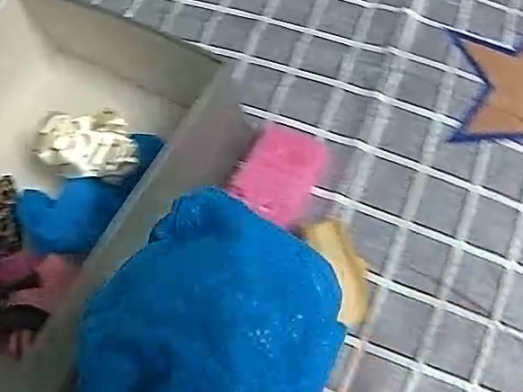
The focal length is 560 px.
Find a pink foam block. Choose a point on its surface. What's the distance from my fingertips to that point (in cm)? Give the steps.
Where the fingertips would meet: at (195, 375), depth ≈ 12.9 cm
Pink foam block: at (283, 166), depth ≈ 35.7 cm
Forward = object depth − fingertip depth = 35.7 − 12.9 = 22.8 cm
Right of the fingertips ≈ 5.9 cm
Down from the fingertips ≈ -7.3 cm
Total distance = √(forward² + right² + down²) = √(22.8² + 5.9² + (-7.3)²) = 24.7 cm
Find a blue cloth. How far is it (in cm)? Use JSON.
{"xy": [208, 345], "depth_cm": 8.6}
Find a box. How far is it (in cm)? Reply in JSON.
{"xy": [39, 53], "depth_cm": 44.5}
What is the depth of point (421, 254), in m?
0.335
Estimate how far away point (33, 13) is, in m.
0.408
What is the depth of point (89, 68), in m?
0.445
